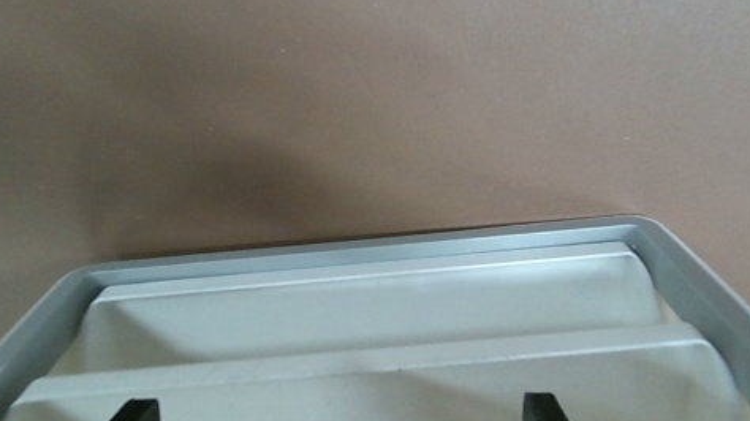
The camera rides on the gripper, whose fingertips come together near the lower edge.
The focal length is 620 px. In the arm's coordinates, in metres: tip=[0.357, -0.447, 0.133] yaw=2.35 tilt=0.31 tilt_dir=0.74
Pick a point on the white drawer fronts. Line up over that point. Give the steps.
White drawer fronts: pixel (348, 402)
Spot straight below the gripper: (364, 200)
Error right in the image: about -0.002 m
Error up in the image: about -0.023 m
Image right, in the arm's axes = (cos(yaw), sin(yaw)) = (cos(2.35), sin(2.35)) = (-0.703, 0.711)
Image up, in the arm's axes = (-sin(yaw), cos(yaw)) = (-0.711, -0.703)
Move = error right * image right + error up * image up = -0.002 * (-0.703, 0.711) + (-0.023) * (-0.711, -0.703) = (0.018, 0.015) m
New position = tip + move = (0.357, -0.447) + (0.018, 0.015) = (0.375, -0.432) m
Length of the move = sqrt(0.018^2 + 0.015^2) = 0.023 m
Lined up before moving (within 0.02 m)? 0.023 >= 0.02, so no
